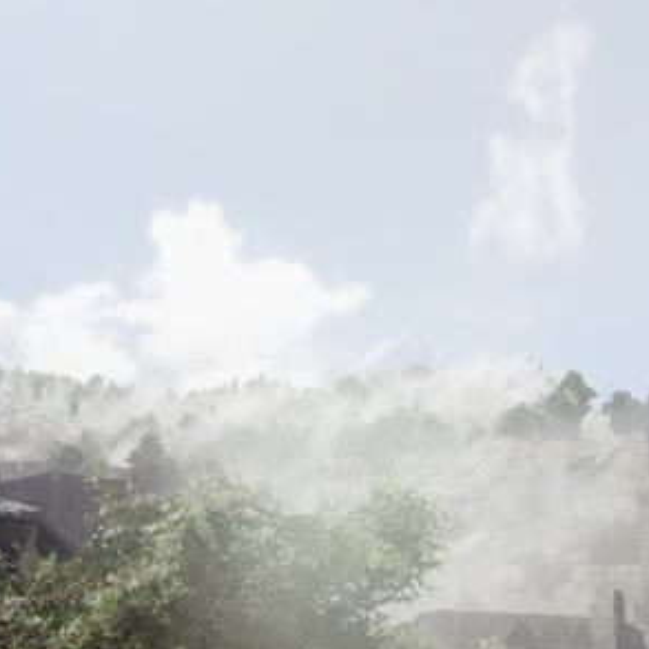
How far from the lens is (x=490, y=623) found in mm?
38457

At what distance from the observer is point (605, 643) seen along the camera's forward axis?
34018mm

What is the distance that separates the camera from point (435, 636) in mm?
40398

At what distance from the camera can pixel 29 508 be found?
20034 millimetres

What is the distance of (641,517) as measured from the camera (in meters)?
53.9

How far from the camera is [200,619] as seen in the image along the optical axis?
462 centimetres

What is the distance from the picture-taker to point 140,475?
38332mm
